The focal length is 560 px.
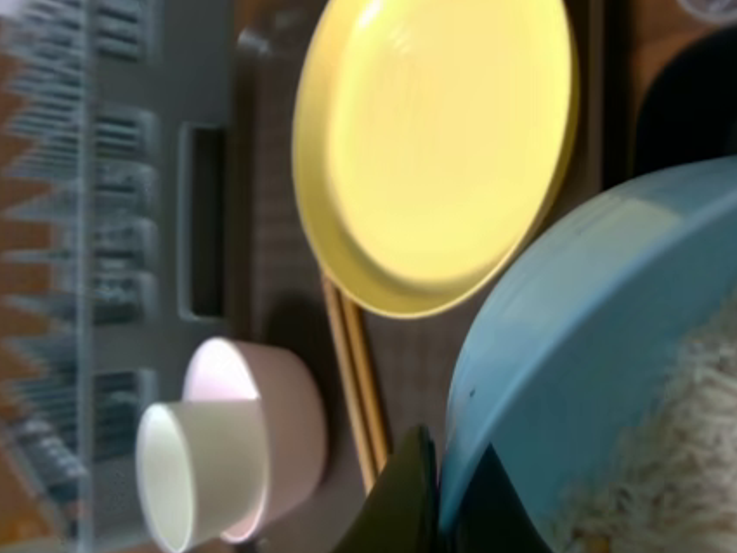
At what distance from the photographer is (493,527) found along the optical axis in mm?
63

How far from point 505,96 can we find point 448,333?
110 mm

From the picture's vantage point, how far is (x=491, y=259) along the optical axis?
230 millimetres

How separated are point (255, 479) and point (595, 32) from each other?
26.3 centimetres

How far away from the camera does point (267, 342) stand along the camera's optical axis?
0.407 m

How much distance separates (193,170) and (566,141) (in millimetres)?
325

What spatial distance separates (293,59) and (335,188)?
0.352 ft

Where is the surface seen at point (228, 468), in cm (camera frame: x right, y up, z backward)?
(-7.0, -9.7, -29.6)

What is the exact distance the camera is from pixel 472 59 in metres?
0.242

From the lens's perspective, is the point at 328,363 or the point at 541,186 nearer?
the point at 541,186

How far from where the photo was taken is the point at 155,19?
42.9 centimetres

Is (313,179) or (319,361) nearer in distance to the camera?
(313,179)

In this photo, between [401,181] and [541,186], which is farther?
[401,181]

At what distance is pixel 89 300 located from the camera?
0.411 m

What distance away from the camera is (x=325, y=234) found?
0.315 m

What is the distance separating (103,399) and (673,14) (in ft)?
1.349

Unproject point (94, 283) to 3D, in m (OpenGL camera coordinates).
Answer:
(-0.187, -0.005, -0.413)

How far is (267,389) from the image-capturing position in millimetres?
322

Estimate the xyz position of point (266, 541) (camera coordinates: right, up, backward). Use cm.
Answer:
(-7.1, -18.9, -41.6)

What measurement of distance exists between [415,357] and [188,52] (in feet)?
1.014

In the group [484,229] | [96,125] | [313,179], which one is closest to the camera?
[484,229]

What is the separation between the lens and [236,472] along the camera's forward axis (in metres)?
0.298

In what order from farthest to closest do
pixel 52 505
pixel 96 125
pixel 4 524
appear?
pixel 4 524, pixel 52 505, pixel 96 125
